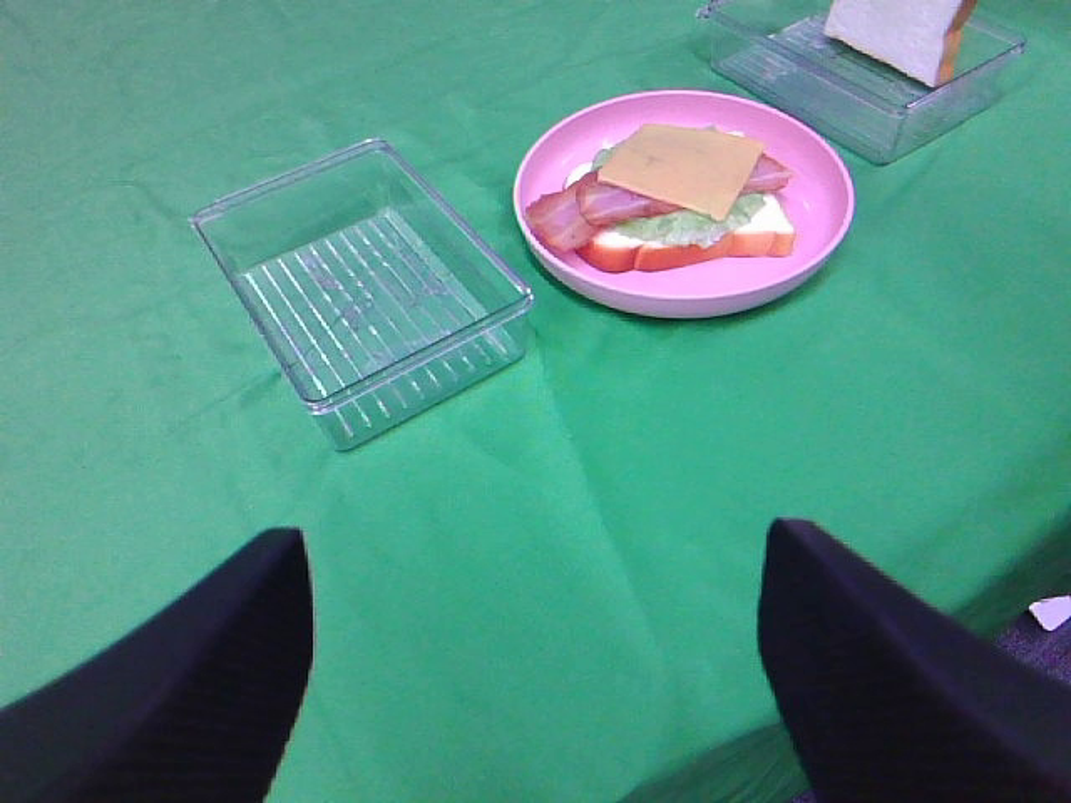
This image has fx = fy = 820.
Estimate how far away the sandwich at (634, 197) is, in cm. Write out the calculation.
Actual size ≈ 15.9 cm
Edges: (530, 204), (781, 189)
Apparent size = √((781 − 530)² + (204 − 189)²) = 251 px
Depth = focal length × actual size / apparent size = 820 × 15.9 / 251 = 51.9 cm
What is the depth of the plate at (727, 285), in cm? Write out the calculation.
Actual size ≈ 20.8 cm
Edges: (514, 204), (854, 204)
Apparent size = 854 − 514 = 340 px
Depth = focal length × actual size / apparent size = 820 × 20.8 / 340 = 50.2 cm
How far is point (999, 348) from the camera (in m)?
0.462
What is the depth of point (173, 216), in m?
0.586
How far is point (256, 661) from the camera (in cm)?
9.9
